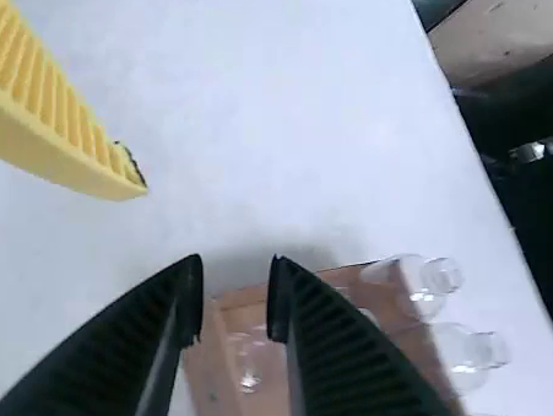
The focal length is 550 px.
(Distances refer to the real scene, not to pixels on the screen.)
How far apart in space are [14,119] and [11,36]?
0.69 inches

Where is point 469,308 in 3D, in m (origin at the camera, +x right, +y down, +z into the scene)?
(0.171, 0.090, 0.503)

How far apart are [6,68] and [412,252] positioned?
0.421 metres

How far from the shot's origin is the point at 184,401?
12.37 inches

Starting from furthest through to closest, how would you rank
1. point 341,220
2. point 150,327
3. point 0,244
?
point 341,220 > point 0,244 > point 150,327

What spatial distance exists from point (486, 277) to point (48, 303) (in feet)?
1.312

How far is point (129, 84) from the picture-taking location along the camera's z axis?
370 millimetres

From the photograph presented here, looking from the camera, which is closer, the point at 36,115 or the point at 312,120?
the point at 36,115

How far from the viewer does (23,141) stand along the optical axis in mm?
116

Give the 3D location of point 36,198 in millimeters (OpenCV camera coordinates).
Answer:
(-138, -6, 314)

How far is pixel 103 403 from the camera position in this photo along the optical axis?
86 mm

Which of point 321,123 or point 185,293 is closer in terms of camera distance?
point 185,293

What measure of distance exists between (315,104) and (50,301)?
0.280m

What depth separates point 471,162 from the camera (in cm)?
58.4

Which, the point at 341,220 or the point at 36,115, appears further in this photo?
the point at 341,220

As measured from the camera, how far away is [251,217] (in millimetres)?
394

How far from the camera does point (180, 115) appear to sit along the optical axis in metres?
0.387

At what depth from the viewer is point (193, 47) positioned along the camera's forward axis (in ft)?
1.367

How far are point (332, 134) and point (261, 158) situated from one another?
90mm

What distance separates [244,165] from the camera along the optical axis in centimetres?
40.7

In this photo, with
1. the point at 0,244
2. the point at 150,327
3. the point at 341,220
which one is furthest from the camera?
the point at 341,220

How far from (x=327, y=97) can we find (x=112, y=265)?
259 mm

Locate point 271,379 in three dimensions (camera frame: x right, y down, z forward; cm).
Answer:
(-0.3, 10.6, 34.1)
